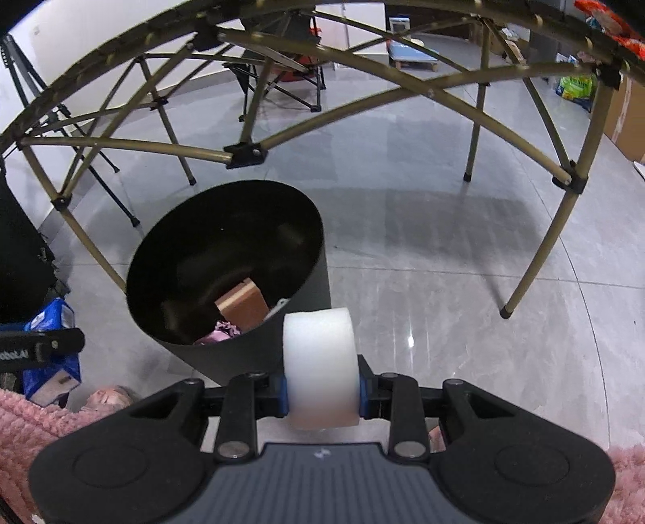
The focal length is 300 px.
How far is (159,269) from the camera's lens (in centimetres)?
32.8

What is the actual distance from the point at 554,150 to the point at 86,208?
1901 mm

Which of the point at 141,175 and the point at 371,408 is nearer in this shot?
the point at 371,408

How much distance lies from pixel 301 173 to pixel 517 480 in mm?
837

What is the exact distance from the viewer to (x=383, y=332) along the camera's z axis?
0.50 meters

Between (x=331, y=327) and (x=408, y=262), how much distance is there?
0.50 m

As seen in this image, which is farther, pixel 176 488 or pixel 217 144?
pixel 217 144

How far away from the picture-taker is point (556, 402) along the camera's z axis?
38.1cm

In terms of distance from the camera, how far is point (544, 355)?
17.05 inches

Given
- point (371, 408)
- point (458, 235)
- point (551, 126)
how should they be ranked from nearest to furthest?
point (371, 408) < point (551, 126) < point (458, 235)

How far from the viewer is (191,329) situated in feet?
1.26

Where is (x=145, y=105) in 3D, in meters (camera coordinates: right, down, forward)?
(-0.445, -0.463, 0.539)

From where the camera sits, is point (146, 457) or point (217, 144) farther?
point (217, 144)

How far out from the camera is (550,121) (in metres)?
0.27

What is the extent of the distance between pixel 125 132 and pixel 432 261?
1928 millimetres

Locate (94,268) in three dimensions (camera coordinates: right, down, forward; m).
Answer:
(-0.675, -0.067, 0.692)

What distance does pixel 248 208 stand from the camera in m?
0.36

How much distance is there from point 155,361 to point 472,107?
25.02 inches

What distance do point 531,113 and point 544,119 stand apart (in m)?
1.23

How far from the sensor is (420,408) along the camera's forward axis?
73 mm

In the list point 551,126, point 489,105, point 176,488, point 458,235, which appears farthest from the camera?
point 489,105

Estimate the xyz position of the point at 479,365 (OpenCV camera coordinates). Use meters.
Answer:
(0.262, 0.125, 0.447)

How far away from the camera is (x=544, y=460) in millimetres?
43
